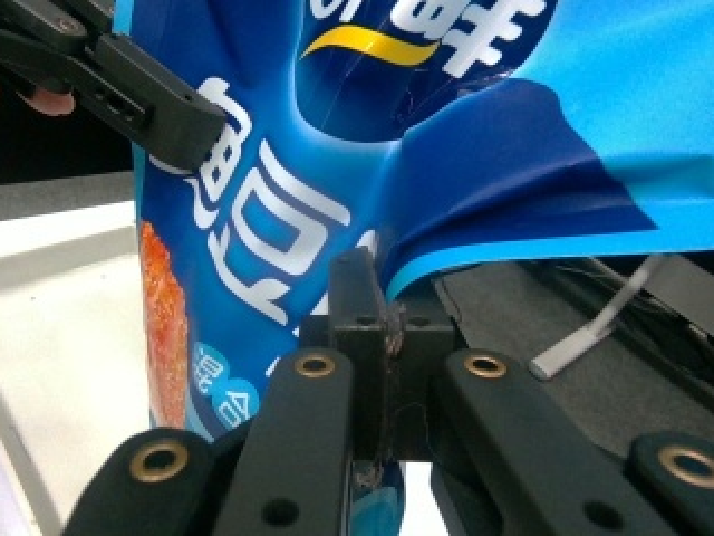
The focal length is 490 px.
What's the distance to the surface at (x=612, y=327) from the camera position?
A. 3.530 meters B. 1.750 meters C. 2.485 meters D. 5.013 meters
B.
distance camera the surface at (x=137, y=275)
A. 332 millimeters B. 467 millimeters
B.
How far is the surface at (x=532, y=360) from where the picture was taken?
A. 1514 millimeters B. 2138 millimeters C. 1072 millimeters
A.
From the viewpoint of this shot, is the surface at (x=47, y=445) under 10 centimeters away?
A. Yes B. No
B.
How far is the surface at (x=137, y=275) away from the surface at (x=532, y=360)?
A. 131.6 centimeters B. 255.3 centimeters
A.
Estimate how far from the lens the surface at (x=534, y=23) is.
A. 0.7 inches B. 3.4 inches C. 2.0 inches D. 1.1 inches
B.
